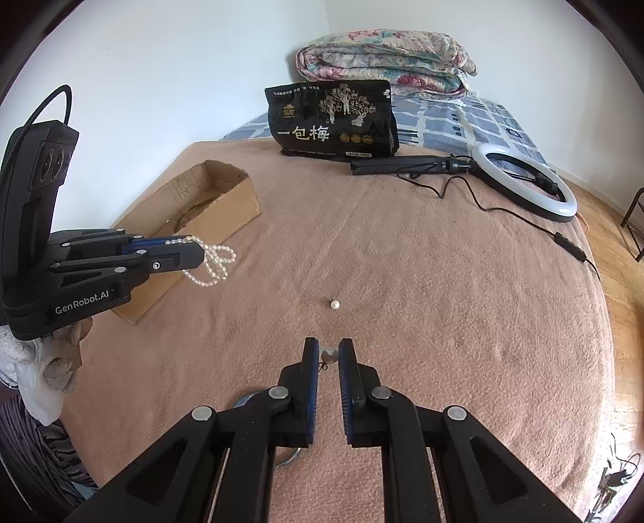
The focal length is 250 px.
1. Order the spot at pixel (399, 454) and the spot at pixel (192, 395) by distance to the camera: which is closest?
The spot at pixel (399, 454) is nearer the lens.
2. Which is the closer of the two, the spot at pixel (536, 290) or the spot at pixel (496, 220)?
The spot at pixel (536, 290) is the nearer one.
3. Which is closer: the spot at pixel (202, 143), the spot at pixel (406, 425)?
The spot at pixel (406, 425) is nearer.
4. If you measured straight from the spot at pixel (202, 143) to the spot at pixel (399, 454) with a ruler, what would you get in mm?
Roughly 767mm in a straight line.
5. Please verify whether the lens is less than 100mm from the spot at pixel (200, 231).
No
